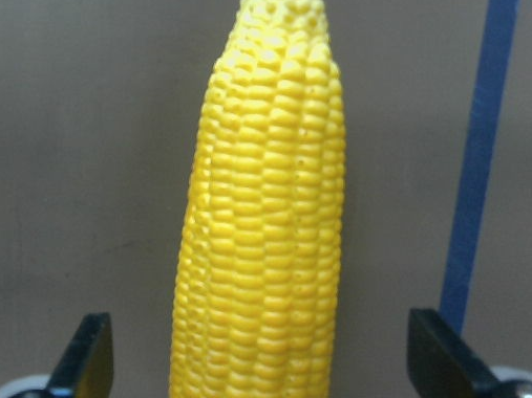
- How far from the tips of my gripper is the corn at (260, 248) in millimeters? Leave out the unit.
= 46
